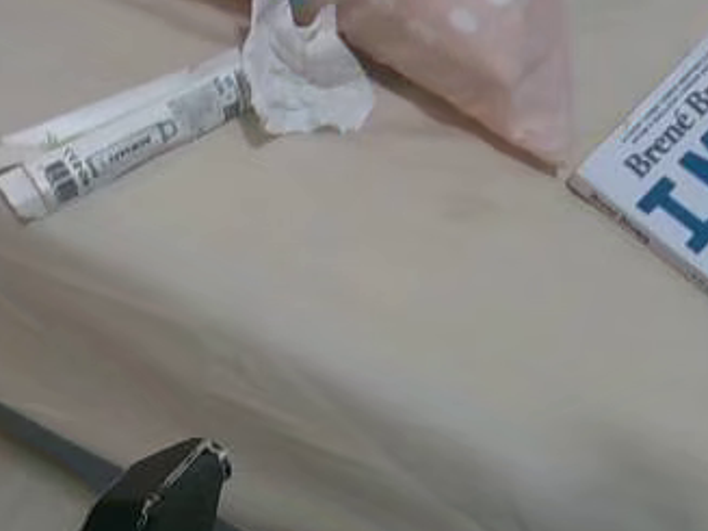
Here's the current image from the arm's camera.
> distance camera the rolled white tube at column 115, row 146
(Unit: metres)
Around 0.422 m.
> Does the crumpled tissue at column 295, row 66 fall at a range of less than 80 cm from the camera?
Yes.
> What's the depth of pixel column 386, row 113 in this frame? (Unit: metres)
It's 0.466 m away.
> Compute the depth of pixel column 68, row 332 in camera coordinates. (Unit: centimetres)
Pixel column 68, row 332 sits about 44.3 cm away.
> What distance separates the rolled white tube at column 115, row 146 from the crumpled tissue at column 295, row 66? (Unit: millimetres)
About 98 mm, straight-line.
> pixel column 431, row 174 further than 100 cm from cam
No.
